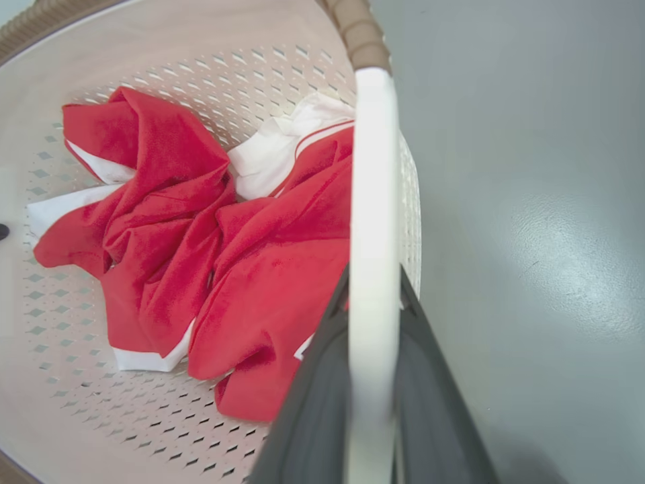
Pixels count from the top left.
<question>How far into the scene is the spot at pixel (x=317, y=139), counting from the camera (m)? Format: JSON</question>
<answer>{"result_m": 0.198}</answer>
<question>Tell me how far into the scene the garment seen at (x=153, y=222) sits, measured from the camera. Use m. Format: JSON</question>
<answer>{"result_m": 0.233}</answer>
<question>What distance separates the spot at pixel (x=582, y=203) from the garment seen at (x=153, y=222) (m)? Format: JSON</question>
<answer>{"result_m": 0.300}</answer>
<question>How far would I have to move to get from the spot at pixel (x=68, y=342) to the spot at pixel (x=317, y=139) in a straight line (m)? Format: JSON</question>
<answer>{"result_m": 0.243}</answer>
